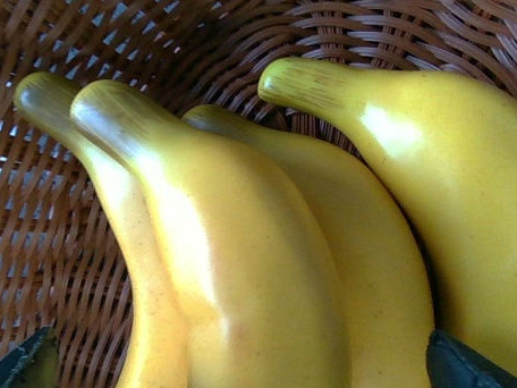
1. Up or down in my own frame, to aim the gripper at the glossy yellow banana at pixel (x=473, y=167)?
Up
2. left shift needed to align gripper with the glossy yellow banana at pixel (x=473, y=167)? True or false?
False
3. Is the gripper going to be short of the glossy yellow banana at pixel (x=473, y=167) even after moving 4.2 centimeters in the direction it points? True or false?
False
